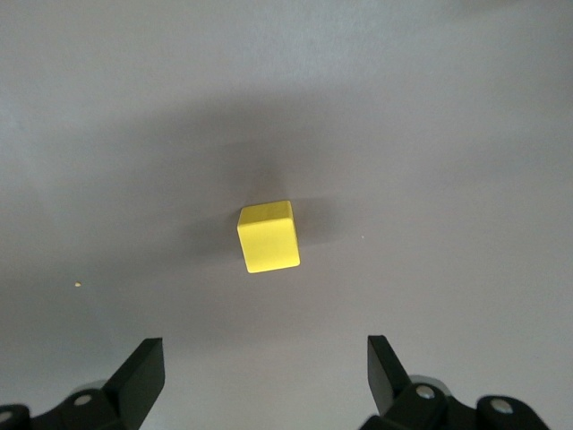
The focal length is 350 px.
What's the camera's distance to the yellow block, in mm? 311 millimetres
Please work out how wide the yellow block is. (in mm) 50 millimetres
